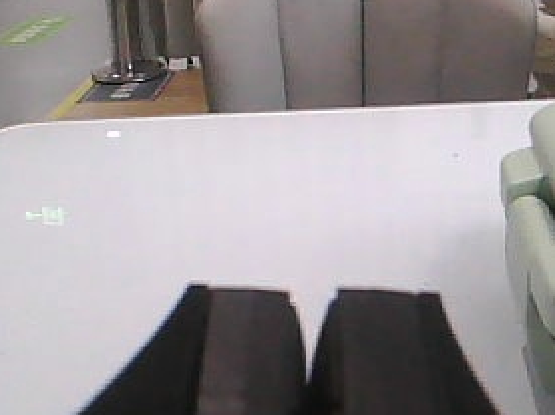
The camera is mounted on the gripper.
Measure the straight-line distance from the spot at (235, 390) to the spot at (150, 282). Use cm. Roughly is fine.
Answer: 53 cm
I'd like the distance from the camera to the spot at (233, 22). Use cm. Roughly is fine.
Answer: 141 cm
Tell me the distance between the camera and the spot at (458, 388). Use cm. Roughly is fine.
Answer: 10 cm
